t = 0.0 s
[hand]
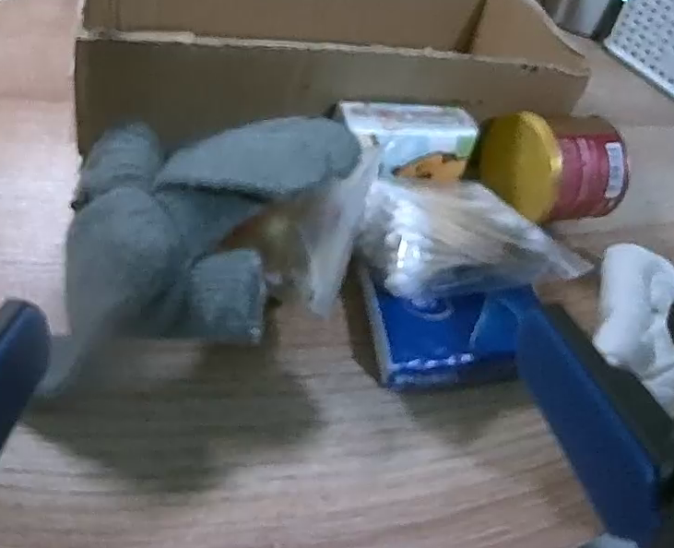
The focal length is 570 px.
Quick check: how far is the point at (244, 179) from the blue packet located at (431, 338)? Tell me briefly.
About 8.9 centimeters apart.

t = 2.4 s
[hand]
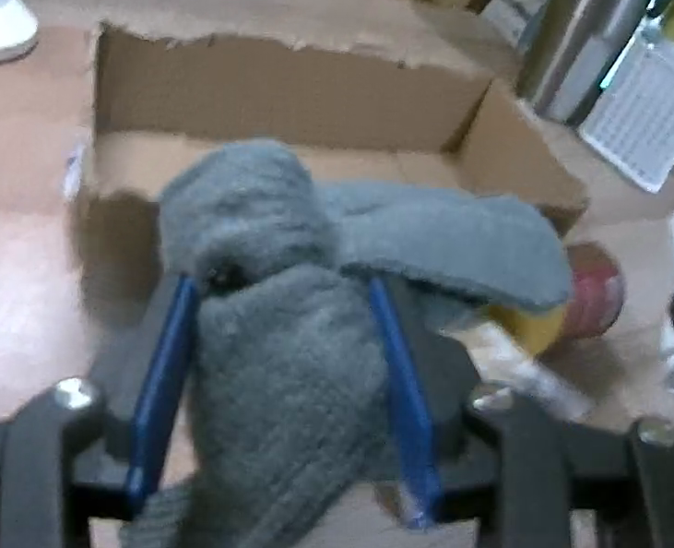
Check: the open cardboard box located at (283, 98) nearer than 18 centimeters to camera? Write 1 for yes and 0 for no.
0

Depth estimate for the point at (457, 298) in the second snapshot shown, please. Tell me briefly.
13.1 centimeters from the camera.

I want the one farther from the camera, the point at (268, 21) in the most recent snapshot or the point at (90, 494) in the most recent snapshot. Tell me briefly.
It would be the point at (268, 21) in the most recent snapshot.

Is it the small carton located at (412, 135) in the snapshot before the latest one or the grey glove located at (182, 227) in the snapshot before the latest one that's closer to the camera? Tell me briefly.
Looks like the grey glove.

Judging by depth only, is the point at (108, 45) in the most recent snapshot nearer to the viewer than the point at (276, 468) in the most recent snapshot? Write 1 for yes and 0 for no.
0

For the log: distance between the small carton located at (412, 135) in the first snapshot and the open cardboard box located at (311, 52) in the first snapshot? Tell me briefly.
About 5.6 centimeters.

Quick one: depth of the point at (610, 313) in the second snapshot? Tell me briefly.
That's 28.0 centimeters.

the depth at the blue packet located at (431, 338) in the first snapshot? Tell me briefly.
20.5 centimeters or so.

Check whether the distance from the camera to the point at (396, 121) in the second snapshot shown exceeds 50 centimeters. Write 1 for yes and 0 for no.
0

